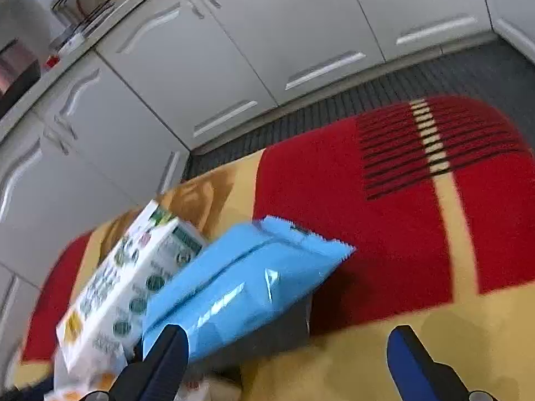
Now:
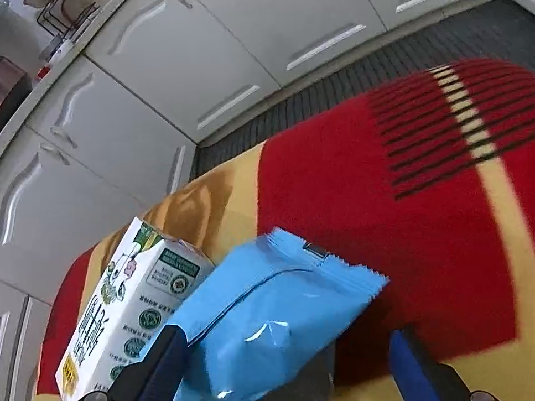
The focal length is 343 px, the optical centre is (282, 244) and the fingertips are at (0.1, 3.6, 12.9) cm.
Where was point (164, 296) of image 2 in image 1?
[170, 265]
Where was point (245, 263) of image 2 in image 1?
[241, 236]
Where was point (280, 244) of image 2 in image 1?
[271, 225]
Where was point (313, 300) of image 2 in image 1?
[296, 260]
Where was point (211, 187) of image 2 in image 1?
[214, 182]
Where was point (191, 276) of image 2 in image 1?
[194, 251]
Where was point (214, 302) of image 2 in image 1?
[212, 266]
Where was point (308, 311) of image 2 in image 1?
[292, 268]
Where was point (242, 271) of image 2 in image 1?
[238, 242]
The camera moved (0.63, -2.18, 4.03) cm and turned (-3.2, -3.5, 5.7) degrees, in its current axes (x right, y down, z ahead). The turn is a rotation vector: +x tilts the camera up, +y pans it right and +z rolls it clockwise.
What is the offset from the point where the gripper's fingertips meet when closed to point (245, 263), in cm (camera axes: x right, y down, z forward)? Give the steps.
Same point in image 1: (241, 236)
Lens distortion: small
With the camera's turn undone = (241, 236) rotated by (3.2, 3.5, -5.7) degrees = (260, 220)
Disparity in y = 220 - 263 = -43 px
Pixels from centre = 220 - 244 = -24 px
Depth = (focal length * move down - pixels from centre * move ahead) / disparity = (343 * (-2.18) - (-24) * 4.03) / (-43) = (-747.74 - (-96.72)) / (-43) = -651.02 / (-43) = 15.1 cm
Right of the camera = (x - centre x) * depth / focal length = (245 - 282) * 15.1 / 343 = -1.6 cm
Down from the camera = (y - centre y) * depth / focal length = (263 - 244) * 15.1 / 343 = 0.8 cm
From the fingertips = (right, down, depth) - fingertips = (-1.6, 0.8, 15.1) - (0.1, 3.6, 12.9) = (-1.7, -2.8, 2.2) cm
Would the fingertips close on that exact spot? no
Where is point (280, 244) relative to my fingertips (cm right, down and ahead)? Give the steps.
Same point in image 1: (271, 225)
Lens distortion: small
With the camera's turn undone = (271, 225) rotated by (3.2, 3.5, -5.7) degrees = (289, 206)
Disparity in y = 206 - 244 = -38 px
Pixels from centre = 206 - 244 = -38 px
Depth = (focal length * move down - pixels from centre * move ahead) / disparity = (343 * (-2.18) - (-38) * 4.03) / (-38) = (-747.74 - (-153.14)) / (-38) = -594.6 / (-38) = 15.6 cm
Right of the camera = (x - centre x) * depth / focal length = (280 - 282) * 15.6 / 343 = -0.1 cm
Down from the camera = (y - centre y) * depth / focal length = (244 - 244) * 15.6 / 343 = 0.0 cm
From the fingertips = (right, down, depth) - fingertips = (-0.1, 0.0, 15.6) - (0.1, 3.6, 12.9) = (-0.2, -3.6, 2.7) cm
Would the fingertips close on that exact spot? no
